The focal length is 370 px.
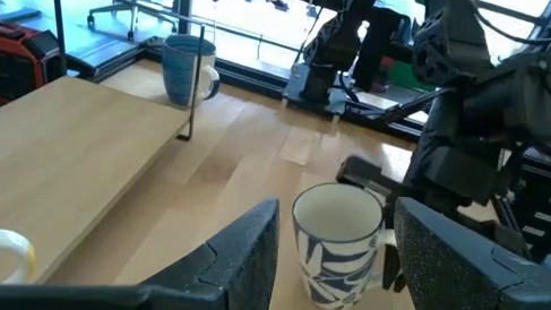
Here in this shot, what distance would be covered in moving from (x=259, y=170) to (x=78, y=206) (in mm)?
248

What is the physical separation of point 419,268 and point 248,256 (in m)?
0.044

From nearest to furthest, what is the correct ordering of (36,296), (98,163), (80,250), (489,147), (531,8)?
(36,296) → (489,147) → (80,250) → (98,163) → (531,8)

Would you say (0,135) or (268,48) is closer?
(0,135)

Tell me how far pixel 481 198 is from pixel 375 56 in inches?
34.45

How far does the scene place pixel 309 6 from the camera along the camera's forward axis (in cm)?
114.1

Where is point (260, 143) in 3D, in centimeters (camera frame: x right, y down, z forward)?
(-2.3, -2.0, 61.1)

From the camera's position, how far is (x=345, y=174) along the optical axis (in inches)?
13.86

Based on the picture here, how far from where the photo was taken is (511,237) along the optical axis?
0.321 metres

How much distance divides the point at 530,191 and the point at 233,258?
815 mm

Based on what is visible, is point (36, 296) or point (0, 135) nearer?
point (36, 296)

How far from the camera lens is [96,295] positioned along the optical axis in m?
0.037

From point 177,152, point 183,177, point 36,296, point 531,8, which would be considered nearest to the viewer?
point 36,296

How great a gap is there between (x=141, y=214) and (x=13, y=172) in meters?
0.132

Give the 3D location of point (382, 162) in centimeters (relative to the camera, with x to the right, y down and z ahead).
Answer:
(19.2, 1.3, 64.0)

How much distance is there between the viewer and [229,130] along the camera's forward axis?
0.620 meters

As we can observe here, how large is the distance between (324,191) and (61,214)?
250 mm

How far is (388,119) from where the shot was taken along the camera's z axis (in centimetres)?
72.4

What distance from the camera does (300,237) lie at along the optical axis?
0.332 m

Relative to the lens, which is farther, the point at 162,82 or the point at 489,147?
the point at 162,82

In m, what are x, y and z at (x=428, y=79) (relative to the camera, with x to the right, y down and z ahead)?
(0.161, -0.079, 0.374)

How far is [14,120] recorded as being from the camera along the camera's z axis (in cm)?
45.3

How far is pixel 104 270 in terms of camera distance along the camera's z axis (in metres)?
0.371
